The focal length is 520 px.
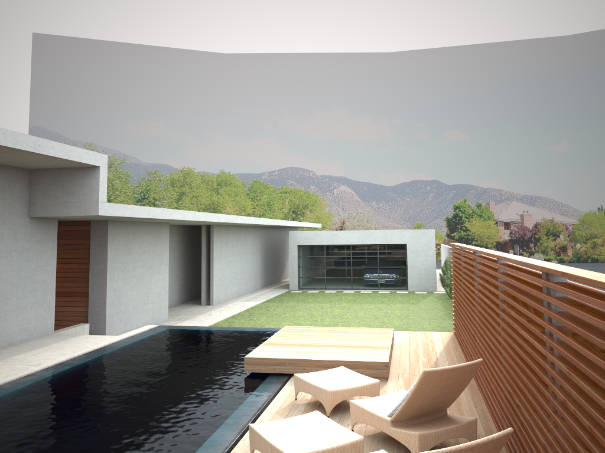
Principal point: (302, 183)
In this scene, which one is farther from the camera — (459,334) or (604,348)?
(459,334)

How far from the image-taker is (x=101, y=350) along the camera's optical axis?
9.02 meters

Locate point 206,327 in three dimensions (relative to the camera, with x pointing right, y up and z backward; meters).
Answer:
(-2.06, -3.10, -11.19)

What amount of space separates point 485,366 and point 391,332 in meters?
3.20

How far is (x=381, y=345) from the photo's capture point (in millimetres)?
7979

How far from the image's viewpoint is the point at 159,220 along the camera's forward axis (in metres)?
13.9

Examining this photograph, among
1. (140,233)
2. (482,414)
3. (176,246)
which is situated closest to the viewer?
(482,414)

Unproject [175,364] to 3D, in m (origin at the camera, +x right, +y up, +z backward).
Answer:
(-1.94, -2.78, -7.95)

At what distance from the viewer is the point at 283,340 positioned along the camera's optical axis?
848cm

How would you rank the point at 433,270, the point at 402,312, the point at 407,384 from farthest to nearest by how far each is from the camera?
the point at 433,270 → the point at 402,312 → the point at 407,384

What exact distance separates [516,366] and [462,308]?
4.45 metres

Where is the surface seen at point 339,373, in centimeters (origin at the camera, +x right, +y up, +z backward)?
(44, -230, -628)

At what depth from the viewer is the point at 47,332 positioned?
34.2 ft

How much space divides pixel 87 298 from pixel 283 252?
18.0 metres

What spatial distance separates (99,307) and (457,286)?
8.34 m

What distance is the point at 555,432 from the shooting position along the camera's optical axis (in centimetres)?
302

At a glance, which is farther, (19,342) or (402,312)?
(402,312)

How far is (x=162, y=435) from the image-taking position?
16.9 feet

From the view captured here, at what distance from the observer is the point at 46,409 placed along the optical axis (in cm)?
598

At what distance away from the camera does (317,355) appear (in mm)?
7344

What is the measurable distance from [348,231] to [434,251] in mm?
3981

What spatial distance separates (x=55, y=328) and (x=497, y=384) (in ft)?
37.2

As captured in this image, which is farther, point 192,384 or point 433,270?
point 433,270
